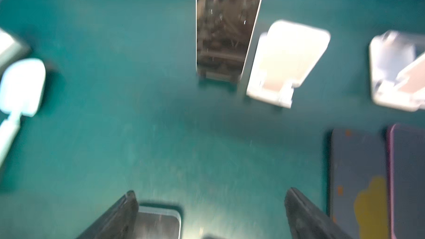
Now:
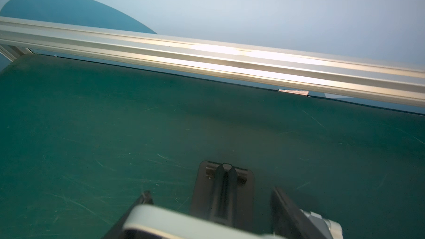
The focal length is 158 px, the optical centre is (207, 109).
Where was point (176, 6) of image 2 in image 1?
out of view
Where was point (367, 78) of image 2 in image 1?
out of view
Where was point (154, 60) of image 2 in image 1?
out of view
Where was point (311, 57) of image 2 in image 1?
out of view
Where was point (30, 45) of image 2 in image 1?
out of view
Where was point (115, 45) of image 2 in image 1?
out of view
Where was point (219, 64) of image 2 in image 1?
out of view
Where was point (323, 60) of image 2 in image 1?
out of view
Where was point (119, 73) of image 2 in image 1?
out of view
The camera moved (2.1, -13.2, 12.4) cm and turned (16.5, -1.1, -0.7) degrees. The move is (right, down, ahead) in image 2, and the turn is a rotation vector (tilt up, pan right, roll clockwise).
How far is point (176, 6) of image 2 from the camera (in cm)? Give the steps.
In image 1: out of view, so can't triangulate
Depth ≈ 20.8 cm
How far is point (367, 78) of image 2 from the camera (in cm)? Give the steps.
In image 1: out of view, so can't triangulate
Depth ≈ 17.3 cm
